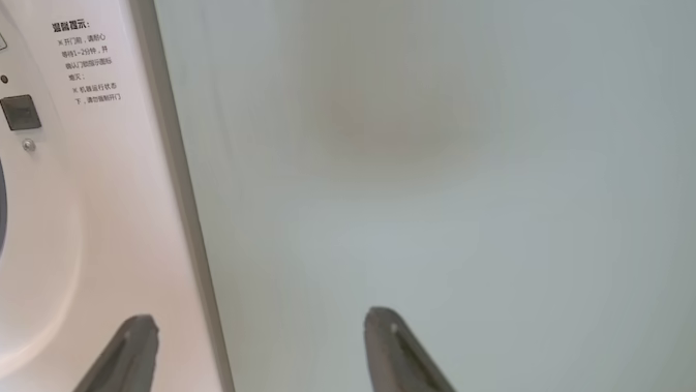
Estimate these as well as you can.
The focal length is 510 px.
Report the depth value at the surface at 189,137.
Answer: Approximately 31.0 centimetres
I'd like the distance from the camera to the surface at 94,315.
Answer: Approximately 37.3 centimetres
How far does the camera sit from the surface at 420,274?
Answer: Approximately 36.8 centimetres
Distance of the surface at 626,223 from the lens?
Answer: Approximately 35.9 centimetres
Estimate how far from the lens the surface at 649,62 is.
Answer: Approximately 31.3 centimetres
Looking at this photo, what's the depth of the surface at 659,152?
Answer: Approximately 33.8 centimetres
